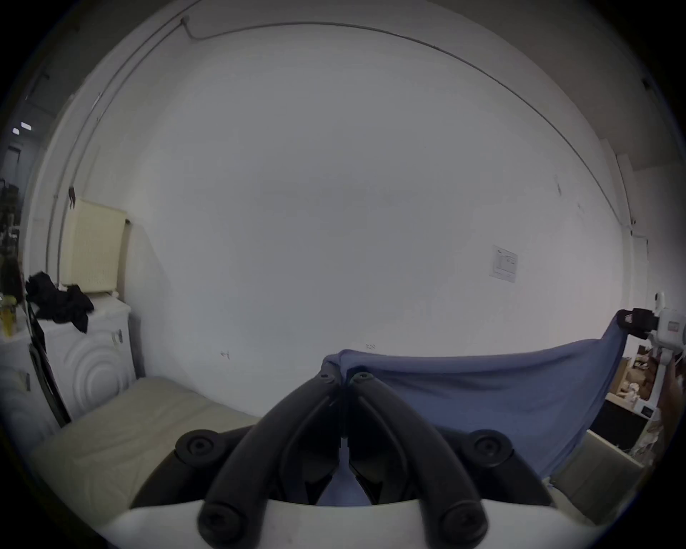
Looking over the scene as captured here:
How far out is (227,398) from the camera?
79.2 cm

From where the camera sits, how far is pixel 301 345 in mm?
815

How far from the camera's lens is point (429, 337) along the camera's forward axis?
851 mm

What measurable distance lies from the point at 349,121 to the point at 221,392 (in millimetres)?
1479

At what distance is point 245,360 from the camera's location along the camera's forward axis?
800 millimetres

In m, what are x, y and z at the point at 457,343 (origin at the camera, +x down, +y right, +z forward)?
(0.336, 0.564, 0.862)

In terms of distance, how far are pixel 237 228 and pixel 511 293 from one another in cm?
143.9

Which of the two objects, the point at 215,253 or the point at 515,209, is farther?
the point at 515,209

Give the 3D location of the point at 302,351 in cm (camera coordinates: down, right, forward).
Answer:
(32.4, -17.3, 81.5)

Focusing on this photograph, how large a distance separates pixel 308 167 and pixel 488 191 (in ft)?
3.088

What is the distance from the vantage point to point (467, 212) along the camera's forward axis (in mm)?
851

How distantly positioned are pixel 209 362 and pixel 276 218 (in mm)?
754

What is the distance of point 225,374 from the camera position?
2.603ft

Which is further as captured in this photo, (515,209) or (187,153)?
(515,209)

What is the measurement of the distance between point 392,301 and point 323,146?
0.753 m

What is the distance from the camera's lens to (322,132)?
79.6cm

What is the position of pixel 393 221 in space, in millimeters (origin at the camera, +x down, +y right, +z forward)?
(-229, 216, 829)

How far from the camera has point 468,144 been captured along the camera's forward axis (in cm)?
84.5

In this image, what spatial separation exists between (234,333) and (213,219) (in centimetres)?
52.1

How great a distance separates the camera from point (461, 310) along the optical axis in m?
0.859
